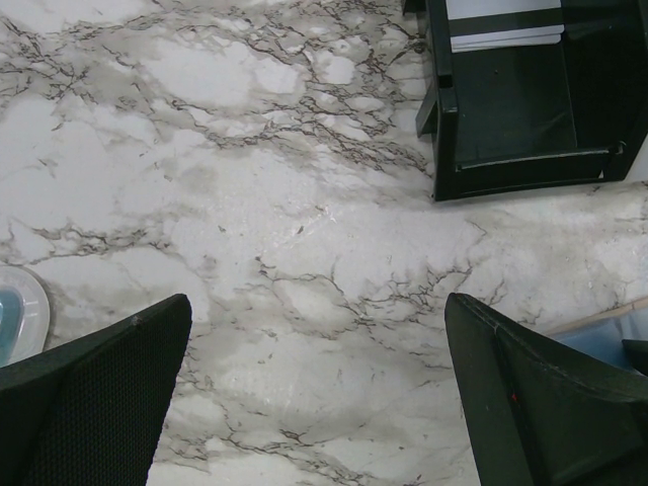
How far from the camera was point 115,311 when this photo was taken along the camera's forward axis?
1.025 feet

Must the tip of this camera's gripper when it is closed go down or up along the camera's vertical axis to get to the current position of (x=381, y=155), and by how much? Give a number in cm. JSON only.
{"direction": "up", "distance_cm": 8.2}

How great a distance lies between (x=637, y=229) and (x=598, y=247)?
0.097ft

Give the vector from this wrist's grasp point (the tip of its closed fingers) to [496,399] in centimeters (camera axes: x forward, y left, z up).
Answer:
(-4.6, -4.3, -1.7)

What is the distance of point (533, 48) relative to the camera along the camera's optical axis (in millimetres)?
304

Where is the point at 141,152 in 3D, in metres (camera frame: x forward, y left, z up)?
(0.319, 0.131, 0.065)

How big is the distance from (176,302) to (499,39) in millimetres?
288

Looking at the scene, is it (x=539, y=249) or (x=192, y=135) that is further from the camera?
(x=192, y=135)

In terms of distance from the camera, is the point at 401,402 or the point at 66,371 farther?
the point at 401,402

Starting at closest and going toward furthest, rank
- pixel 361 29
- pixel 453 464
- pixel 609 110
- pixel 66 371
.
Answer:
pixel 66 371
pixel 609 110
pixel 453 464
pixel 361 29

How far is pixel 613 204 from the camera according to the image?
0.295 m

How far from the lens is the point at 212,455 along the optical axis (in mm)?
301

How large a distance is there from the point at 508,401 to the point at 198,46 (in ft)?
1.040

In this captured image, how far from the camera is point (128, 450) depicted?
10.4 cm

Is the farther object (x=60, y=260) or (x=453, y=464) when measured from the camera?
(x=60, y=260)

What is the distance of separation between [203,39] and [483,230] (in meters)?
0.243

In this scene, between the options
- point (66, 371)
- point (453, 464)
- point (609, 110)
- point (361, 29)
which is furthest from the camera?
point (361, 29)

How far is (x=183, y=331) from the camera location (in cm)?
14.4

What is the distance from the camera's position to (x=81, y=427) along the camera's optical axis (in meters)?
0.086

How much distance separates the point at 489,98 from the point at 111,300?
0.301 meters

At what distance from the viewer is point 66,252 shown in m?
0.318

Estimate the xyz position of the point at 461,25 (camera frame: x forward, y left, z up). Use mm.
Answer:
(307, -97, 154)

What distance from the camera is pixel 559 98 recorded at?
0.301m

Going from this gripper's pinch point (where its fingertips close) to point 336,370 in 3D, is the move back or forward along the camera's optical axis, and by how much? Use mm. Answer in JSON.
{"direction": "forward", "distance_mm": 151}

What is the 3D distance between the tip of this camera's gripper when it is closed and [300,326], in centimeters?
15.9

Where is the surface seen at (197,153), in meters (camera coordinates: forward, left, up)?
(0.317, 0.090, 0.064)

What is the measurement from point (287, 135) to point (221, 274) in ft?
0.357
